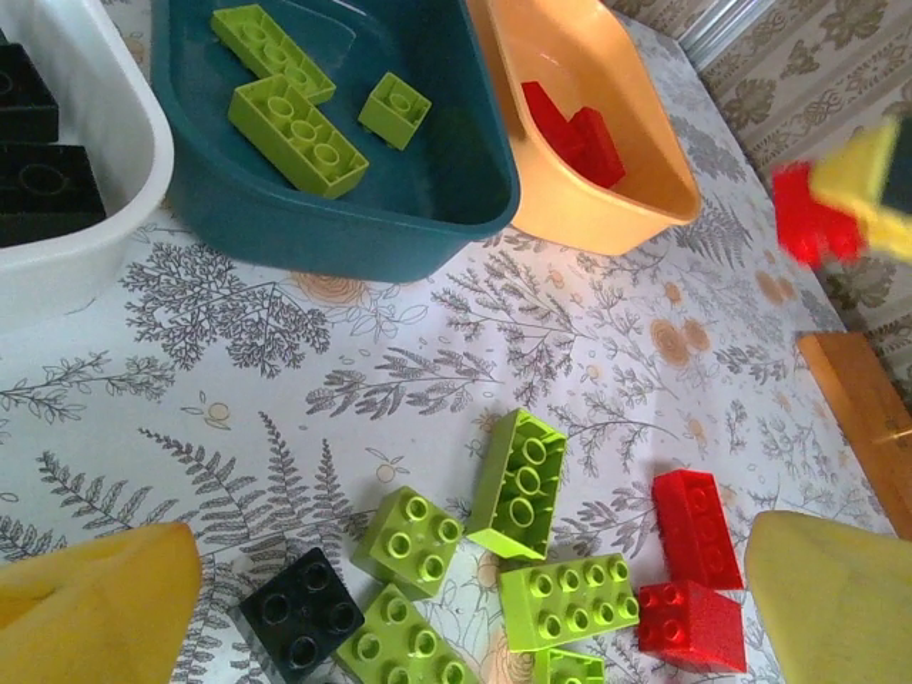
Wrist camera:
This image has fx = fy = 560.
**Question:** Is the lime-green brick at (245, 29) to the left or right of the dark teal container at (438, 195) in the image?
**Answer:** left

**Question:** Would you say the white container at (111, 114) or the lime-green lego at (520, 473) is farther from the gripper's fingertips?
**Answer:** white container

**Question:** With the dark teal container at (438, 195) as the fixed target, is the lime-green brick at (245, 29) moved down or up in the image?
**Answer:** down

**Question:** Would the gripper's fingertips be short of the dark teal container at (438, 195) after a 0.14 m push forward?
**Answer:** Yes

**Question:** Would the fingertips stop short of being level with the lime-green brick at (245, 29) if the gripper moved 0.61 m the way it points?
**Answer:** No

